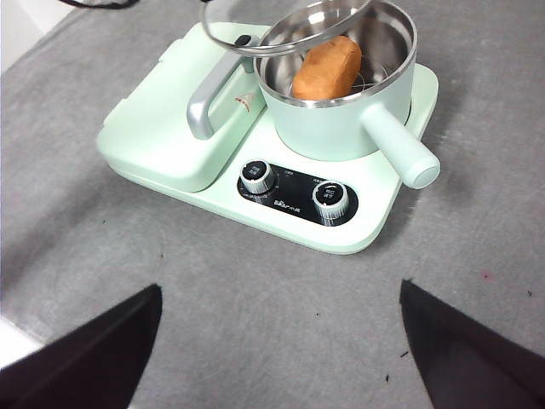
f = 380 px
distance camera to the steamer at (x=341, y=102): 33.6 cm
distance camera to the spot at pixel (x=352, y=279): 39.2 cm
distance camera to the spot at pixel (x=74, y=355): 8.0 cm
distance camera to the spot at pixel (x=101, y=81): 69.6 cm
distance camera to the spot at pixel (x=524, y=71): 48.8 cm
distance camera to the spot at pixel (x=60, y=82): 72.5 cm
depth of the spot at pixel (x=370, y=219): 36.1 cm
